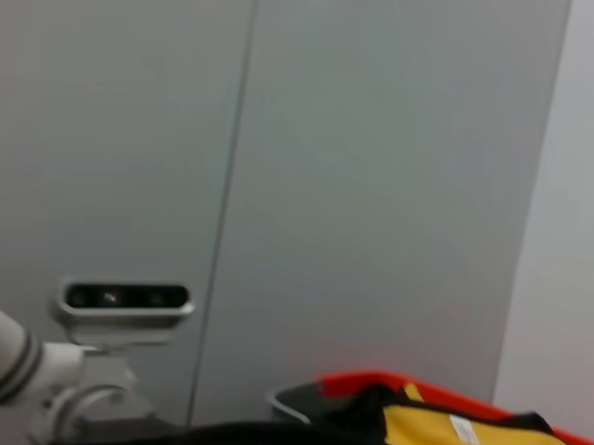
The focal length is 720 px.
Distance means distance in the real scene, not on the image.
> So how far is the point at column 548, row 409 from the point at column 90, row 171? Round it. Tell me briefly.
I get 59 centimetres.
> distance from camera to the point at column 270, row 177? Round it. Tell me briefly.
Close to 79 centimetres.
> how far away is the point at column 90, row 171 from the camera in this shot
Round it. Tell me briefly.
Close to 73 centimetres.
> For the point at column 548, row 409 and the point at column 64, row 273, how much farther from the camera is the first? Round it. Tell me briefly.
My estimate is 13 centimetres.
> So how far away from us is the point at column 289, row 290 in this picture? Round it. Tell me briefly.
I'd estimate 81 centimetres.
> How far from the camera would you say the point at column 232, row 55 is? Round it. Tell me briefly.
It's roughly 75 centimetres from the lens.
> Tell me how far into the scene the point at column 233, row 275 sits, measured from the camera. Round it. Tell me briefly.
Roughly 79 centimetres from the viewpoint.
